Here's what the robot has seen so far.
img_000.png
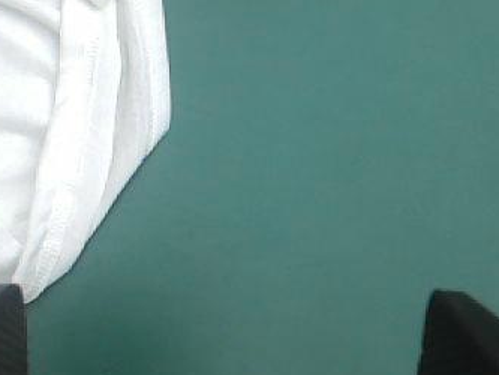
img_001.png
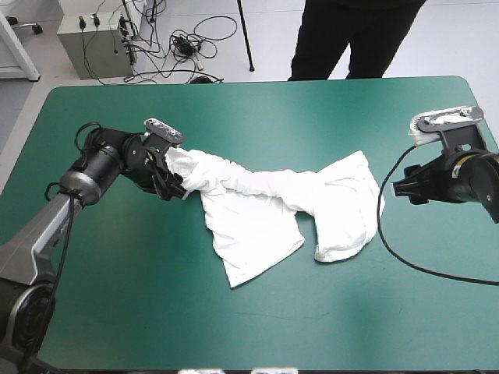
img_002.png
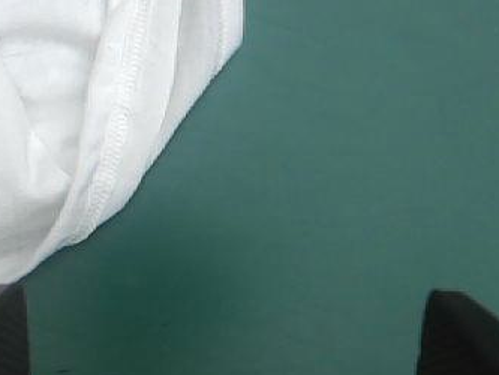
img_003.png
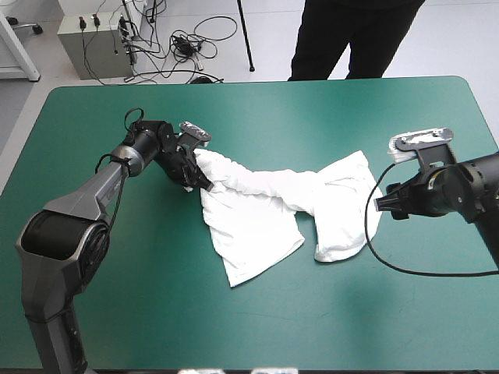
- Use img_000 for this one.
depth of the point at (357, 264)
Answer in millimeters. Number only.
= 379
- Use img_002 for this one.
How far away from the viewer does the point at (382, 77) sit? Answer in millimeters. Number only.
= 321
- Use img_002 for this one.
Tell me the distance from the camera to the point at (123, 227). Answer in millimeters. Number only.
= 301
